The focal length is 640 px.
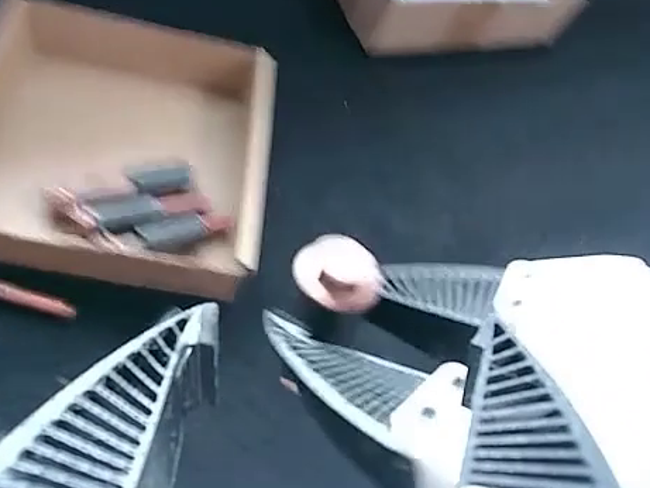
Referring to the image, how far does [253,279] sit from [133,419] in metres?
0.258

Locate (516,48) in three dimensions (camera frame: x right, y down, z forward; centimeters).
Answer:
(16.0, -16.4, 55.1)

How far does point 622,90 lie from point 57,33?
0.454 meters

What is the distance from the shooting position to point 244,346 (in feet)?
1.095

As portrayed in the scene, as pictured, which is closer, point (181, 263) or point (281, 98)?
point (181, 263)

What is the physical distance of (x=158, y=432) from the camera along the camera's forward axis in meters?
0.098

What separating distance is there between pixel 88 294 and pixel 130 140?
10.2cm

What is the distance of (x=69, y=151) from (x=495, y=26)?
14.22 inches

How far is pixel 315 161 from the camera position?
0.416 m

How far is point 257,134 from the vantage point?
373mm

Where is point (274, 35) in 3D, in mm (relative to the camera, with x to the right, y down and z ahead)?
(-37, -153, 465)

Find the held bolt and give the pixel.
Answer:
(336, 271)

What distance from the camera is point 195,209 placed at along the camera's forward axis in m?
0.355

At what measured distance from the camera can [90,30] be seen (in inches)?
14.89

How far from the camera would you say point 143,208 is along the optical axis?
1.107 ft

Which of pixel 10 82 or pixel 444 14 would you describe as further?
pixel 444 14

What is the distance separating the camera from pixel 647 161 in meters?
0.523

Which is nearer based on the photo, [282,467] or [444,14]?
[282,467]
